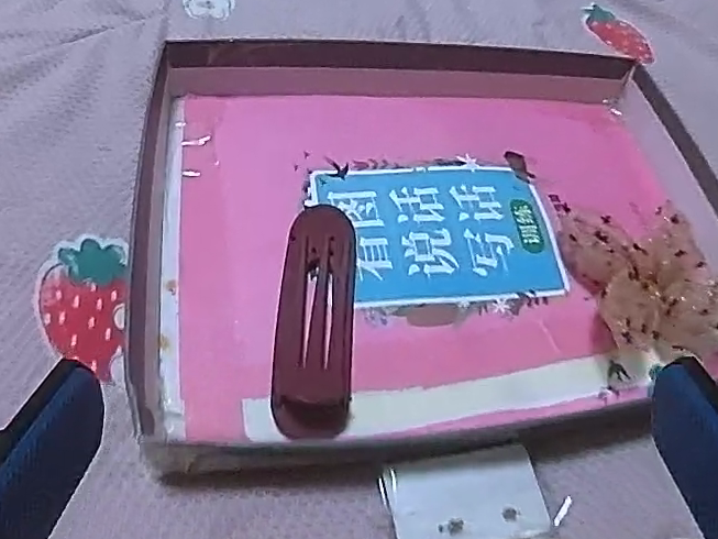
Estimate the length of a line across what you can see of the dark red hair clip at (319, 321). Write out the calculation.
Real size ≈ 3.3 cm
Endpoints: (276, 320), (353, 323)
Apparent size = √((353 − 276)² + (323 − 320)²) = 77 px
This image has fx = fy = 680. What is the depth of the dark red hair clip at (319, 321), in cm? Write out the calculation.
Distance = focal length × real size ÷ apparent size = 680 × 3.3 ÷ 77 = 29.1 cm
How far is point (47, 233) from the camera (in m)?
0.293
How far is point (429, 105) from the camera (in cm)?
40.7
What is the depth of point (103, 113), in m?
0.351
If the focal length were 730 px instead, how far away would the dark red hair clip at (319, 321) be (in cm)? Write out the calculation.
Distance = focal length × real size ÷ apparent size = 730 × 3.3 ÷ 77 = 31.3 cm
